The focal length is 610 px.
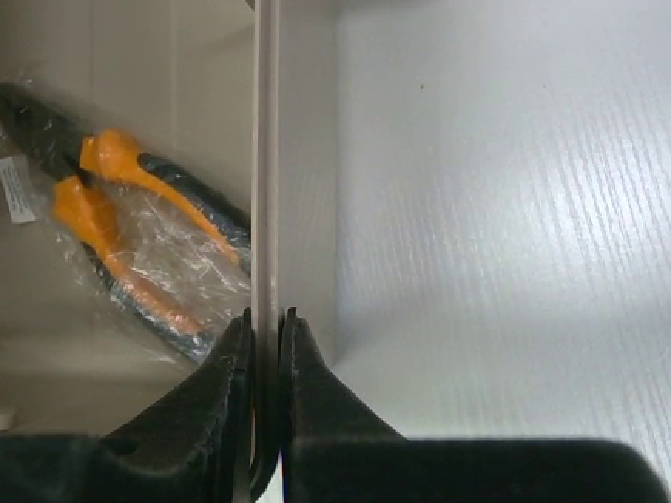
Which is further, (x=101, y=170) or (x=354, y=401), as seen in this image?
(x=101, y=170)

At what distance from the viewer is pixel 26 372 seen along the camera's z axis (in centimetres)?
27.0

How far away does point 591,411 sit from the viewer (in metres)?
0.209

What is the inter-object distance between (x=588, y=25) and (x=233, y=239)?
14.9cm

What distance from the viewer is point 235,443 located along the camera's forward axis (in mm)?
85

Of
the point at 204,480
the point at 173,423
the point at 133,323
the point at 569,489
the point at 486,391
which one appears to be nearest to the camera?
the point at 569,489

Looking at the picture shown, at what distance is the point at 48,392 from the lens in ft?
0.815

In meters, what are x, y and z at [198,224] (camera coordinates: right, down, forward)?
(-0.056, -0.011, 0.244)

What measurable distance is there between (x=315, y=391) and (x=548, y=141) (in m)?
0.154

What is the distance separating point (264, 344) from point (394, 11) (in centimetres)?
15.6

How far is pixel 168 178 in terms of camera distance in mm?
251

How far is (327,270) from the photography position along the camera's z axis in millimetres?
205

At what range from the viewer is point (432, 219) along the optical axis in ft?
0.740

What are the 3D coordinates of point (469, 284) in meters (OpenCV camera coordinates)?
(0.048, 0.012, 0.221)

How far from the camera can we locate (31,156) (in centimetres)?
28.2

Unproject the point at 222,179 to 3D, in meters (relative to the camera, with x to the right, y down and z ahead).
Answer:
(-0.047, -0.030, 0.249)

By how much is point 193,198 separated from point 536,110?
135mm

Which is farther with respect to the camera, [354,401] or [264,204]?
[264,204]

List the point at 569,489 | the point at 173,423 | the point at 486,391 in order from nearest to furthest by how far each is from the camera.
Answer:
the point at 569,489 → the point at 173,423 → the point at 486,391

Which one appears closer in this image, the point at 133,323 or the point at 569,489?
the point at 569,489

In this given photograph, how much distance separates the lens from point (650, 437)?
0.669 ft

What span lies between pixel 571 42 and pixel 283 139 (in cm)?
13.1

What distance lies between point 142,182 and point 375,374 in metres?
0.126
